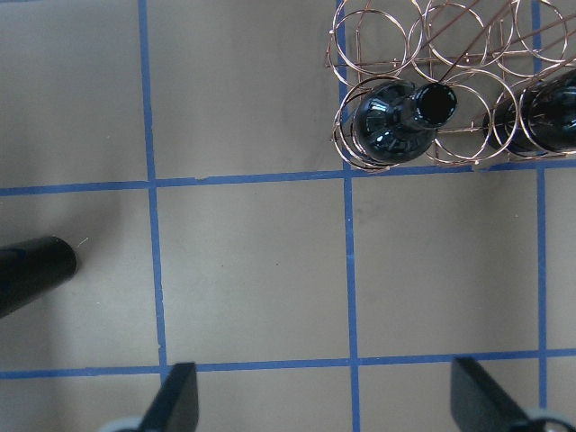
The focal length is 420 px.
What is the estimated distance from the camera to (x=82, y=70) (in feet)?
1.688

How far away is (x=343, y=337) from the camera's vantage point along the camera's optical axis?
0.529m

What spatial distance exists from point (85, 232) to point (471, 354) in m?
0.513

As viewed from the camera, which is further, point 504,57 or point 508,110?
point 504,57

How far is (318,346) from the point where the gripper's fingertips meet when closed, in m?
0.387

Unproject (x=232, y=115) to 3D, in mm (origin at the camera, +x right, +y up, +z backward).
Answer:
(-75, 121, -514)

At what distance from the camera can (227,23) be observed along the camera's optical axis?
508 mm

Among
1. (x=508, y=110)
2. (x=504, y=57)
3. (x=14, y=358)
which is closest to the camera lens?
(x=508, y=110)

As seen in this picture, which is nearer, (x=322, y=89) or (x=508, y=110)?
(x=508, y=110)

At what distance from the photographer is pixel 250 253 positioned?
52.5 cm

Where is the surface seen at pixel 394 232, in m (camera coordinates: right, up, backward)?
(0.126, -0.024, -0.519)

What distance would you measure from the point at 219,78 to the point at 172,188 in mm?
148

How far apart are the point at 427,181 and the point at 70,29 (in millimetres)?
480

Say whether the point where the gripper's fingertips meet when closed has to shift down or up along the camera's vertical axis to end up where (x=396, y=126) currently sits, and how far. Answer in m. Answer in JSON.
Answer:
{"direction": "up", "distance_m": 0.128}

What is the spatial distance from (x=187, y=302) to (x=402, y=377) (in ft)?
0.953

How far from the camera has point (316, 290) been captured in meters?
0.526

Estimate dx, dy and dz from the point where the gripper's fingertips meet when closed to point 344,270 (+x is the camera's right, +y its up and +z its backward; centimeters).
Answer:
(5.3, -1.2, -36.4)

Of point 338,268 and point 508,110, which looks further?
point 338,268

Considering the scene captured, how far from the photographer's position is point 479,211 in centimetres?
51.6

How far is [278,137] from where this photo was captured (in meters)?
0.515

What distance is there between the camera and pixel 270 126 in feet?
1.688

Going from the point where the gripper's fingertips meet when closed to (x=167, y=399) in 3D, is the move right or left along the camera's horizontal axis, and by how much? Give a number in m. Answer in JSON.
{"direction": "left", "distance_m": 0.047}

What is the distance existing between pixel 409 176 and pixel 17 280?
446mm

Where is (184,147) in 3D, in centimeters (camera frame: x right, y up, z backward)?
(-13.6, 8.2, -51.8)

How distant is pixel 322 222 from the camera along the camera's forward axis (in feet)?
1.708

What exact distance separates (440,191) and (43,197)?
1.638 feet

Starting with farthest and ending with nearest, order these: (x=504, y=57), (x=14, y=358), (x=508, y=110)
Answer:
1. (x=14, y=358)
2. (x=504, y=57)
3. (x=508, y=110)
